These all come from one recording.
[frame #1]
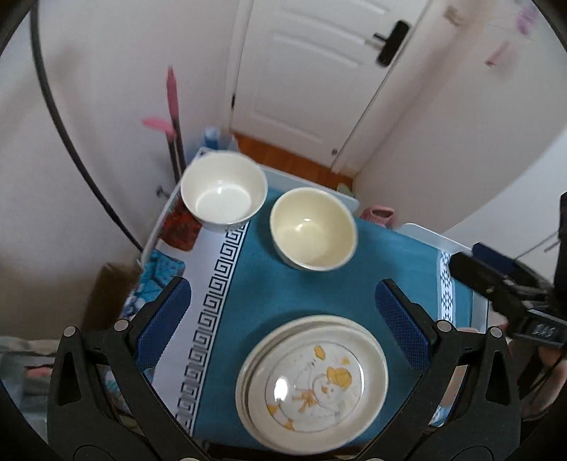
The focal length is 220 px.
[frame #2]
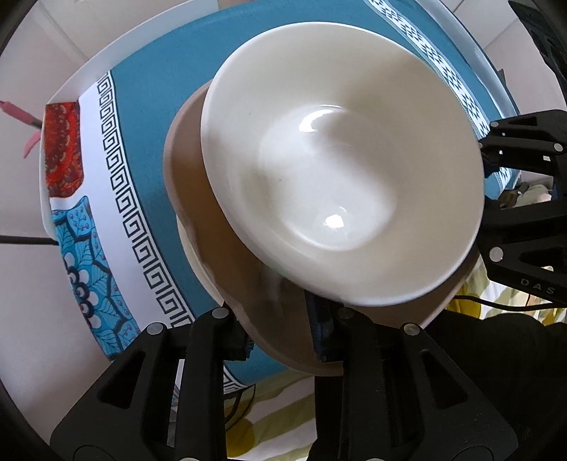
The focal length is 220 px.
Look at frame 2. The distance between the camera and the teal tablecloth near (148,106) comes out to 0.16 m.
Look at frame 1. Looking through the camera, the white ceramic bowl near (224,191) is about 0.30 m away.
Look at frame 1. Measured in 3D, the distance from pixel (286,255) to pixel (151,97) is 0.66 m.
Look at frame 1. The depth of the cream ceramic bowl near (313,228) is 0.32 m.
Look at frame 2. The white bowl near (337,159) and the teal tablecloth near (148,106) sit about 0.18 m from each other.
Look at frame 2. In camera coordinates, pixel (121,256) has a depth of 0.16 m.
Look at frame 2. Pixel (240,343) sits 0.07 m from the camera.
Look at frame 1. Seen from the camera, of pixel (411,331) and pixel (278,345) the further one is pixel (278,345).
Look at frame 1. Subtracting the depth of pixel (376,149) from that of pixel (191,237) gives -0.90 m.
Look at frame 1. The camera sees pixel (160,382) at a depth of 0.18 m.
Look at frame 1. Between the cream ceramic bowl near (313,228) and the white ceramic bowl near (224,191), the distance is 0.14 m.
